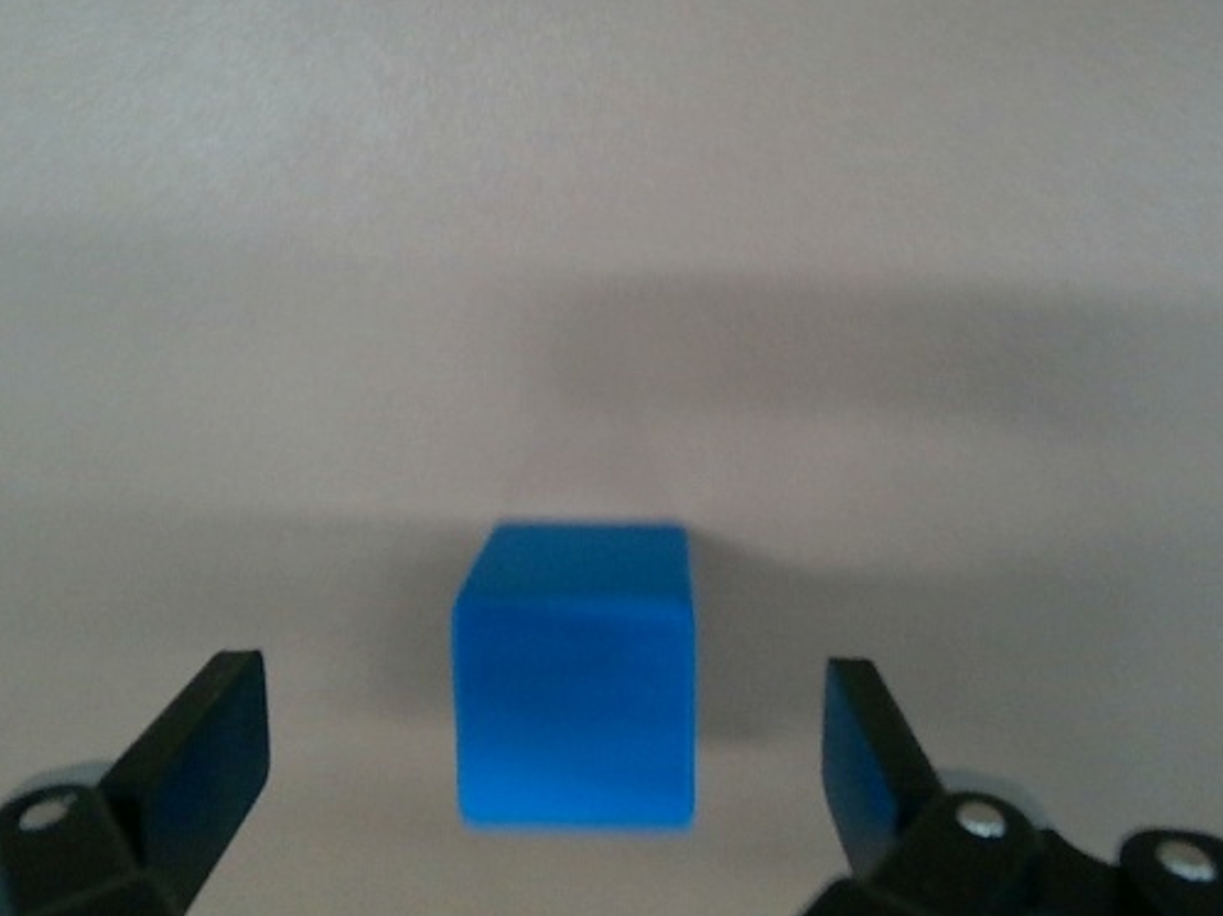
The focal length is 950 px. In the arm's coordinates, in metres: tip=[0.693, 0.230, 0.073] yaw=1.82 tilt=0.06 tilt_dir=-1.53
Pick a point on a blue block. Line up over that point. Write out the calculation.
Blue block: pixel (575, 710)
Spot straight below the gripper: (569, 622)
Error right in the image ~ 0.000 m
Error up in the image ~ -0.019 m
Image right, in the arm's axes = (cos(yaw), sin(yaw)) = (cos(1.82), sin(1.82)) = (-0.247, 0.969)
Image up, in the arm's axes = (-sin(yaw), cos(yaw)) = (-0.969, -0.247)
Move = error right * image right + error up * image up = 0.000 * (-0.247, 0.969) + (-0.019) * (-0.969, -0.247) = (0.018, 0.005) m
New position = tip + move = (0.693, 0.230) + (0.018, 0.005) = (0.711, 0.235) m
Length of the move = sqrt(0.018**2 + 0.005**2) = 0.019 m
Lined up before moving (within 0.02 m)? 0.019 < 0.02, so yes
